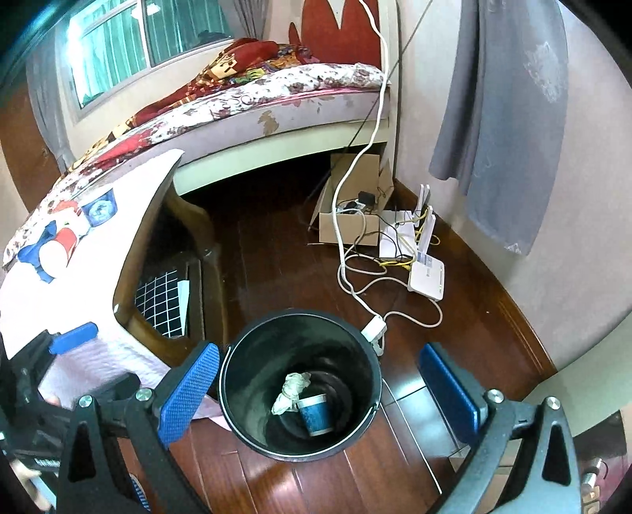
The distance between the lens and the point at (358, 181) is 90 centimeters.
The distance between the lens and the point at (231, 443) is 45 centimeters.
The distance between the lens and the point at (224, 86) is 103 centimeters.
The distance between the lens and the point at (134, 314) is 22 centimeters.
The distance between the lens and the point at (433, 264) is 68 centimeters.
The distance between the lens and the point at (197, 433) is 46 centimeters.
